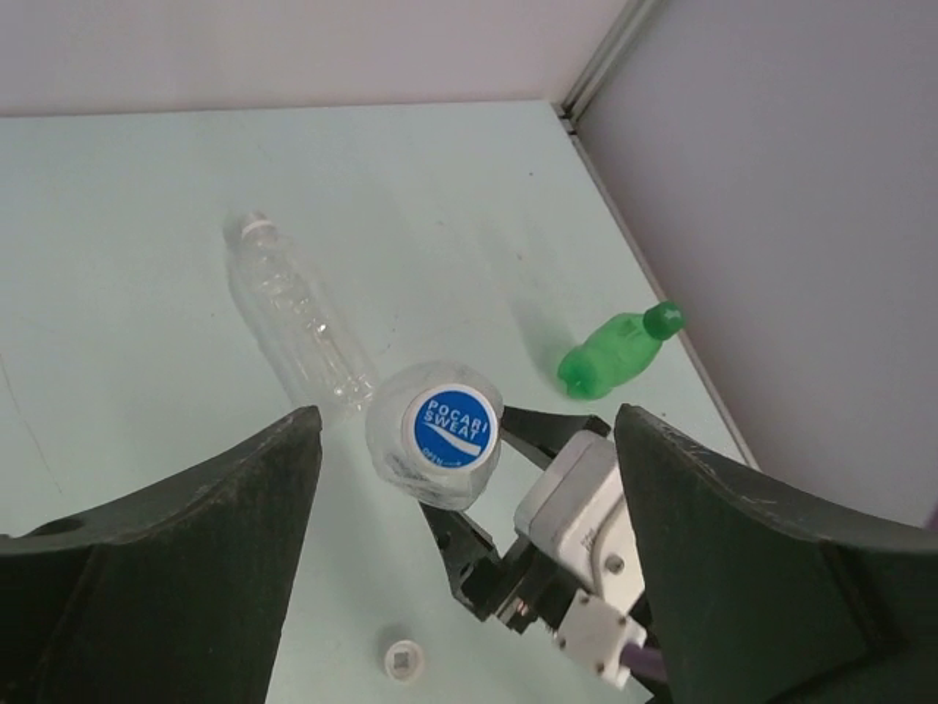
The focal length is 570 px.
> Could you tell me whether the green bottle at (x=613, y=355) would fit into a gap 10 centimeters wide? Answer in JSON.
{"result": true}
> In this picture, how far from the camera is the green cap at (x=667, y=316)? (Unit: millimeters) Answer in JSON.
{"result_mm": 497}
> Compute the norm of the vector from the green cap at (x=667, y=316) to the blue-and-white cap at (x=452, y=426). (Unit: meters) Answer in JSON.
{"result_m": 0.362}
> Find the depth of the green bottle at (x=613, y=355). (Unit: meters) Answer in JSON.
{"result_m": 0.553}
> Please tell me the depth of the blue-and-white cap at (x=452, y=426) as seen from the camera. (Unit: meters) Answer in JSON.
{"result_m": 0.185}
